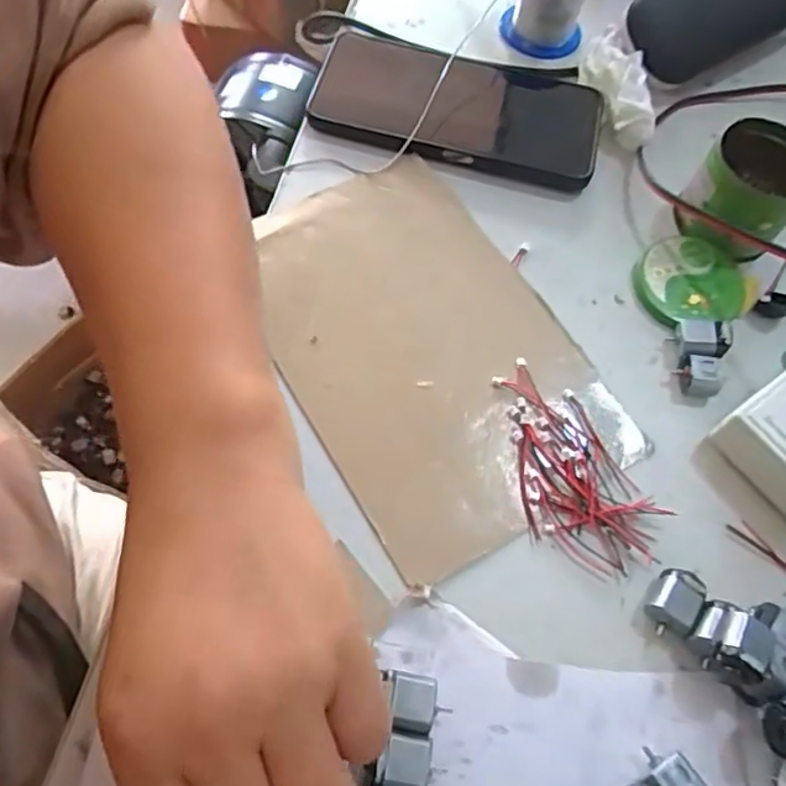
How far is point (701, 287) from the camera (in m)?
0.364
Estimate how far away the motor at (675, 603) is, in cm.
28.8
